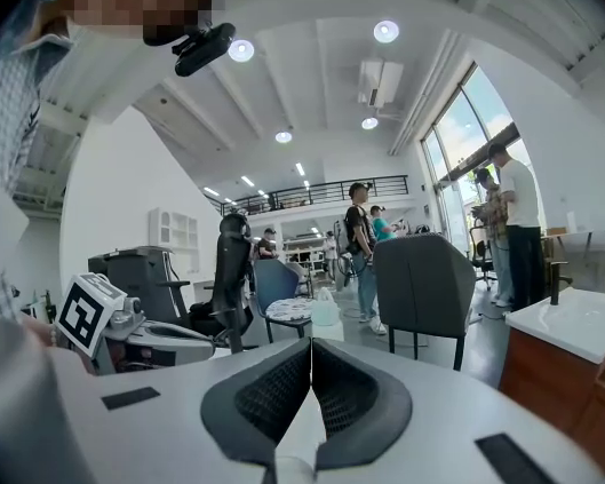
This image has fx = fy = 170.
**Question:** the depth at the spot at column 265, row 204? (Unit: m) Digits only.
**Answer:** 7.18

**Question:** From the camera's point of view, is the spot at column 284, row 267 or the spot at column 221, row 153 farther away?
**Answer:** spot at column 221, row 153

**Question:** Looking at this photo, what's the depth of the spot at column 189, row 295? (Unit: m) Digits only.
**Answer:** 2.78

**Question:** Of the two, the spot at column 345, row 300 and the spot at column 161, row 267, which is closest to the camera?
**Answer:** spot at column 161, row 267

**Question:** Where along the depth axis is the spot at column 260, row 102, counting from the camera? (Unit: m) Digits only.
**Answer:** 5.10

